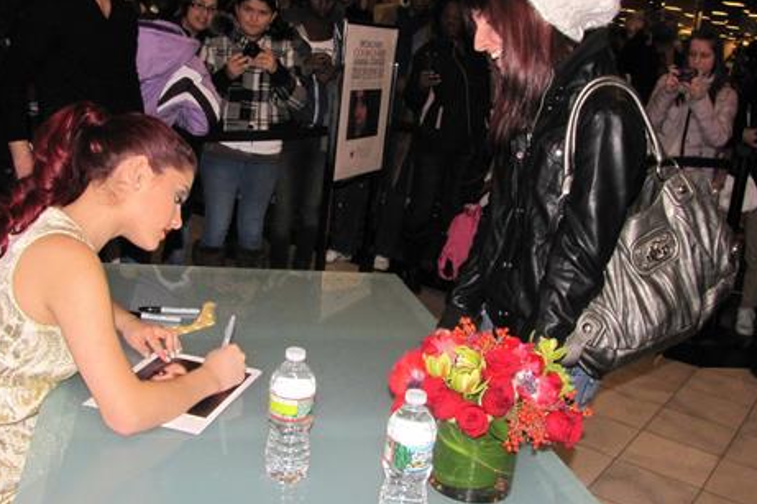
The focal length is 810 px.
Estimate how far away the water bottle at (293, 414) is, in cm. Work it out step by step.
Endpoints: (297, 346), (284, 482)
True size ≈ 21.7 cm
Size in pixels = √((297 − 284)² + (482 − 346)²) = 137 px
Depth = focal length × true size / size in pixels = 810 × 21.7 / 137 = 128.3 cm
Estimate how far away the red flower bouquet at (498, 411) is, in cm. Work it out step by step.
Endpoints: (423, 339), (506, 497)
True size ≈ 26.3 cm
Size in pixels = √((506 − 423)² + (497 − 339)²) = 178 px
Depth = focal length × true size / size in pixels = 810 × 26.3 / 178 = 119.7 cm
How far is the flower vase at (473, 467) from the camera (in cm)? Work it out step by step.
Endpoints: (432, 462), (516, 462)
True size ≈ 12.7 cm
Size in pixels = 516 − 432 = 84 px
Depth = focal length × true size / size in pixels = 810 × 12.7 / 84 = 122.5 cm
